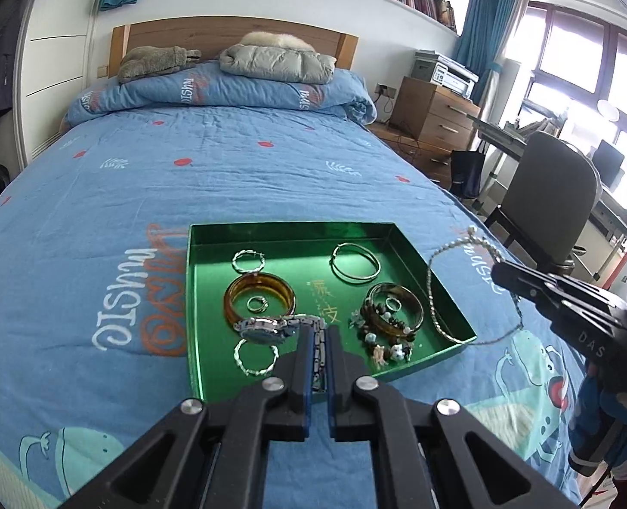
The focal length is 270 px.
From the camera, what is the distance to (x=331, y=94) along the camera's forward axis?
1118mm

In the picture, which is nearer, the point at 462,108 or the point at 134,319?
the point at 134,319

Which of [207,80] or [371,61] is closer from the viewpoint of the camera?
[207,80]

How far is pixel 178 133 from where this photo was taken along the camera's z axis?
0.653 metres

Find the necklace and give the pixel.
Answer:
(430, 282)

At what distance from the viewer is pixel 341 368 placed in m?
0.085

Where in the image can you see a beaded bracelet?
[384,338]

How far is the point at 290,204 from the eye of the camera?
0.442 m

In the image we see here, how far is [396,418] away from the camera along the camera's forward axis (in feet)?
0.198

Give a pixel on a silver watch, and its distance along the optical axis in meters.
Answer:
[261,330], 0.118 meters

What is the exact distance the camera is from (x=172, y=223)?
0.342 metres

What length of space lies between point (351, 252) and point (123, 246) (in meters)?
0.320

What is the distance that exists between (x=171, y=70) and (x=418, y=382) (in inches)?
54.49

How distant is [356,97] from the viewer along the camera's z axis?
116.5cm

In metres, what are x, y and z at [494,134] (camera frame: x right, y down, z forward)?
(1.037, -0.707, 1.148)

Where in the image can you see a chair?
(548, 196)

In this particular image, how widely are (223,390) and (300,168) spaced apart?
0.498m

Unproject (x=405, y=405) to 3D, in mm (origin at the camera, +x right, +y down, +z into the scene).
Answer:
(27, 45, 66)

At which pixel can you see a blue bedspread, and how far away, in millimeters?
(238, 175), 497 millimeters

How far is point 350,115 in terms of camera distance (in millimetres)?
1239

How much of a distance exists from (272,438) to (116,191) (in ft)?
1.635

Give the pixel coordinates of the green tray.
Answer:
(289, 231)

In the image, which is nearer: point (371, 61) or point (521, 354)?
point (521, 354)
